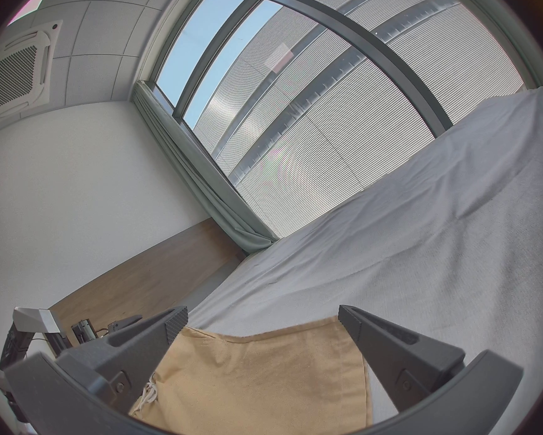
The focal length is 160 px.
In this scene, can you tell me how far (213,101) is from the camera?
1.169 m

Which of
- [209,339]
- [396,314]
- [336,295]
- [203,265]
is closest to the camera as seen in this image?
[396,314]

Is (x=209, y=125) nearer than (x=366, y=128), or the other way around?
(x=366, y=128)

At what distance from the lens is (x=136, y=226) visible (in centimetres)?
91.2

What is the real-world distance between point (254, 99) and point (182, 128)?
834mm

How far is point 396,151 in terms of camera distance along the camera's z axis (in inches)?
30.33

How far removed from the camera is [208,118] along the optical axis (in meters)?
1.240

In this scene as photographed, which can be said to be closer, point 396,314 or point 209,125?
point 396,314

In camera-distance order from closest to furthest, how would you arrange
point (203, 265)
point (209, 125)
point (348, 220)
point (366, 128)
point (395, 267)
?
point (395, 267)
point (348, 220)
point (366, 128)
point (203, 265)
point (209, 125)

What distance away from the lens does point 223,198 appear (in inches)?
48.45

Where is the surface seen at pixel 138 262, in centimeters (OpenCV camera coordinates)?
(-81.8, 27.2, 78.8)

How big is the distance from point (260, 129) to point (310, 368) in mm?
1240

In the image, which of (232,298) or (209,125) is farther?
(209,125)

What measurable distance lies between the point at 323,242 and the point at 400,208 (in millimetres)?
256

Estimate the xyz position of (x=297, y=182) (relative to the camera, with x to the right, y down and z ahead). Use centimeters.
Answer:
(17.8, -23.3, 107.8)

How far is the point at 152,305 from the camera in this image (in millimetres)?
711

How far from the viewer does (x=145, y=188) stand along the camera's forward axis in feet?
3.609

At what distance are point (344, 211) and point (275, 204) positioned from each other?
0.598m

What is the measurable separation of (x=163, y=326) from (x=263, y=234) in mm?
1172

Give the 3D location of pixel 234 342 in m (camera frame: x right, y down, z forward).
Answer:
(-0.077, 0.265, 0.282)

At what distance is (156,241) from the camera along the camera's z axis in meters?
0.962

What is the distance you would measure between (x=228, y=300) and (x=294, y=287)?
0.351 m

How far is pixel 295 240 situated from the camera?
0.836 meters
